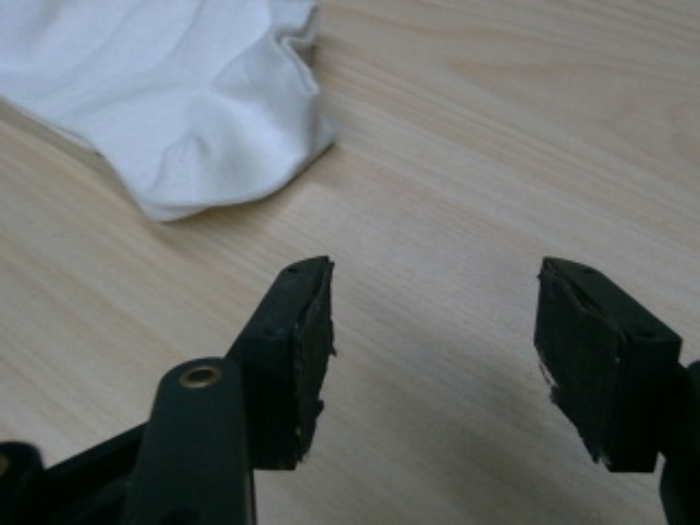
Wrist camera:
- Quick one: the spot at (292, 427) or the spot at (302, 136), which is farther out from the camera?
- the spot at (302, 136)
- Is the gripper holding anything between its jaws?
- No, the space between the jaws is empty.
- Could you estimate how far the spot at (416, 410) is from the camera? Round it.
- approximately 12cm
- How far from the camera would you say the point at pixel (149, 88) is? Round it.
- approximately 18cm
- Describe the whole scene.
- A close-up view looks down on a light wood-grain surface. A piece of white fabric lies at the upper left, and two black gripper jaws with worn, ragged inner edges reach in from the bottom. The jaws are open with nothing between them.
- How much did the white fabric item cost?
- Can't tell from the photo.
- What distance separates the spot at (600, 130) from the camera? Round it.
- approximately 15cm
